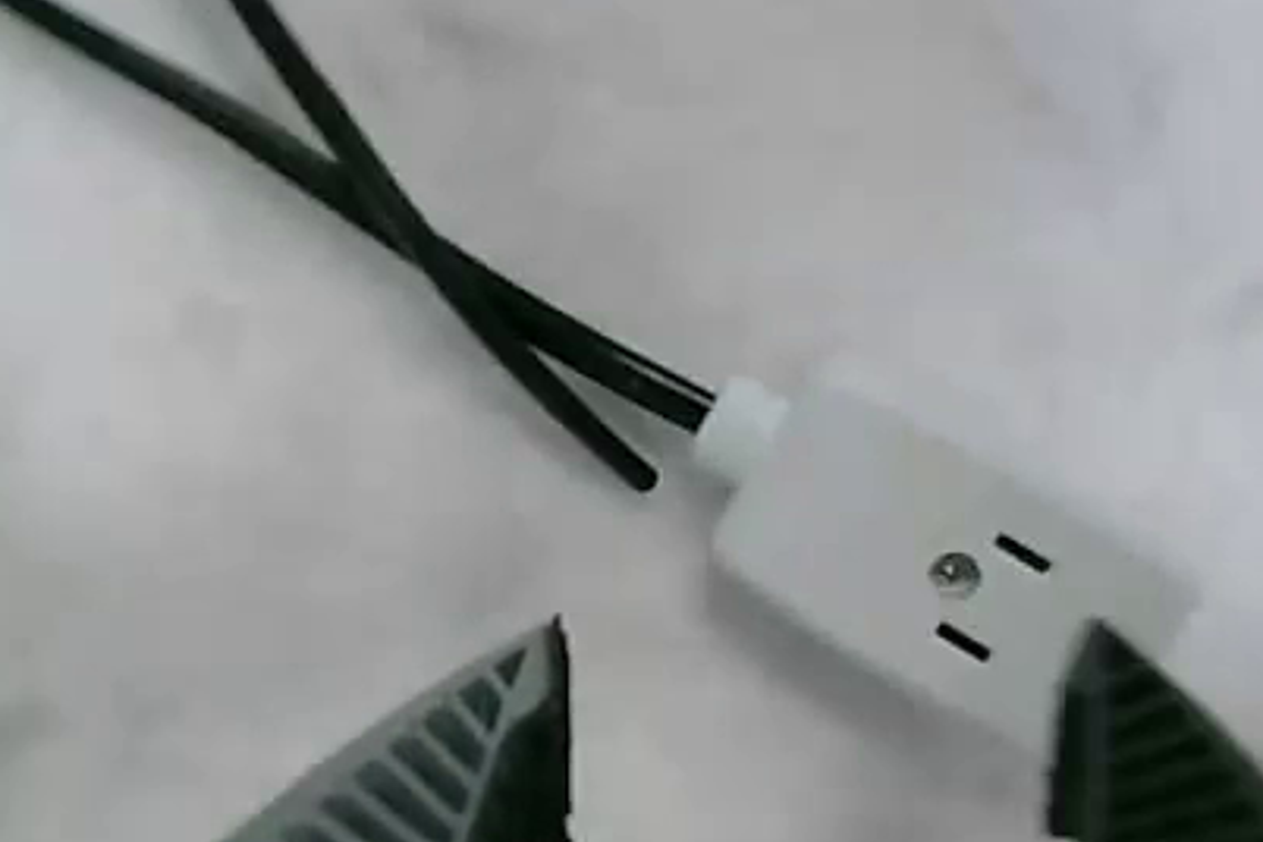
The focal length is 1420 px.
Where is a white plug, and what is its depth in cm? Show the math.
Pixel: (890, 523)
Endpoints: (852, 659), (997, 442)
Size in pixels = sqrt((997 - 852)**2 + (659 - 442)**2) = 261 px
True size ~ 3.1 cm
Depth = focal length * true size / size in pixels = 1420 * 3.1 / 261 = 16.9 cm
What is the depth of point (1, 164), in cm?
15.4
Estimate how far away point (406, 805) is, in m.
0.104
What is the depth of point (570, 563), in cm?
16.8
